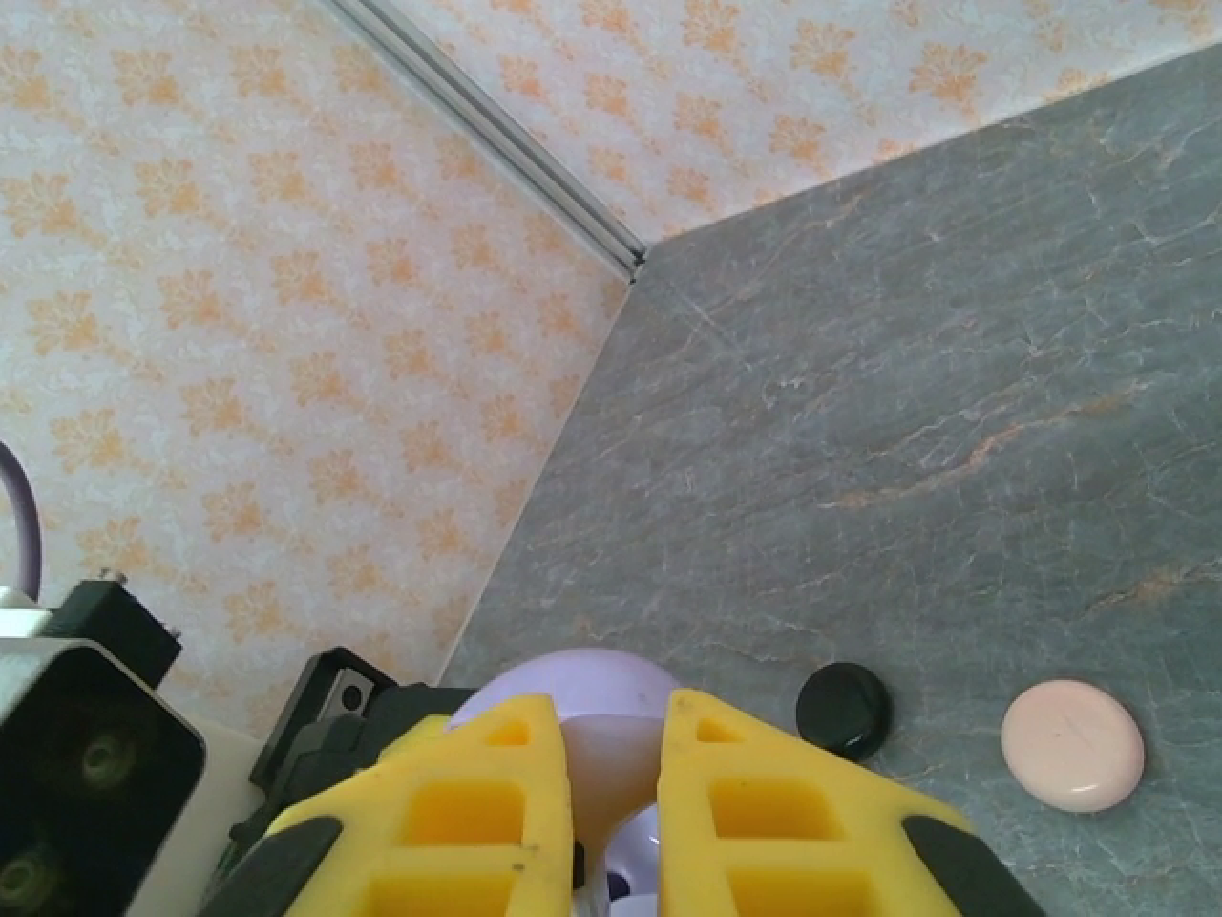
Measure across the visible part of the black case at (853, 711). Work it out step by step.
Real size ≈ 4.7 cm
Edges: (800, 689), (890, 727)
Apparent size = √((890 − 800)² + (727 − 689)²) = 98 px
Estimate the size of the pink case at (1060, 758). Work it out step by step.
Real size ≈ 4.9 cm
Edges: (1028, 791), (1118, 701)
Apparent size = √((1118 − 1028)² + (791 − 701)²) = 127 px
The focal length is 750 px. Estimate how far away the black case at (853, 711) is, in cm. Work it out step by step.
Depth = focal length × real size ÷ apparent size = 750 × 4.7 ÷ 98 = 36.0 cm
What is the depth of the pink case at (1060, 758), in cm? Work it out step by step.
Depth = focal length × real size ÷ apparent size = 750 × 4.9 ÷ 127 = 28.9 cm
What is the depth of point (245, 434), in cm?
67.5
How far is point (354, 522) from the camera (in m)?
0.734
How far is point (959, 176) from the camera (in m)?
0.534
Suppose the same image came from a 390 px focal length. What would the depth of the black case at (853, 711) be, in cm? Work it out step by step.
Depth = focal length × real size ÷ apparent size = 390 × 4.7 ÷ 98 = 18.7 cm
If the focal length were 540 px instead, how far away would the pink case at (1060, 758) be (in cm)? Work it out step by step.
Depth = focal length × real size ÷ apparent size = 540 × 4.9 ÷ 127 = 20.8 cm
